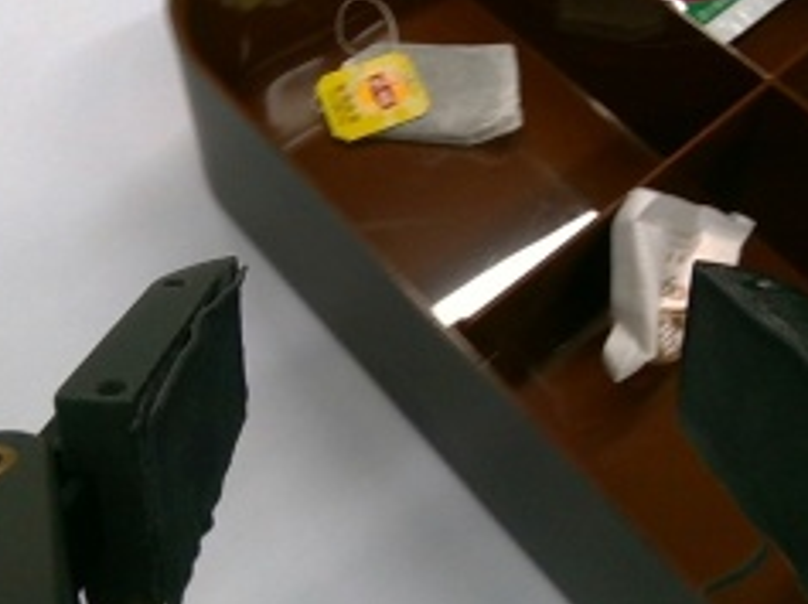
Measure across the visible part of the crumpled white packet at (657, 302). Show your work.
Physical span ≈ 4.3 cm
Opposite edges: (634, 372), (690, 204)
Span in the image = √((690 − 634)² + (372 − 204)²) = 177 px
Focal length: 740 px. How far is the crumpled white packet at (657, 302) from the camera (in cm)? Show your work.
Distance from the camera = focal length × physical span / span in the image = 740 × 4.3 / 177 = 18.0 cm
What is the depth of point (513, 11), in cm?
26.2
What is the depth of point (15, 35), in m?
0.250
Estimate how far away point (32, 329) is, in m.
0.202
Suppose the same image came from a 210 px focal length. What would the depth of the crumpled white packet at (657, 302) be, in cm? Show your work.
Distance from the camera = focal length × physical span / span in the image = 210 × 4.3 / 177 = 5.1 cm
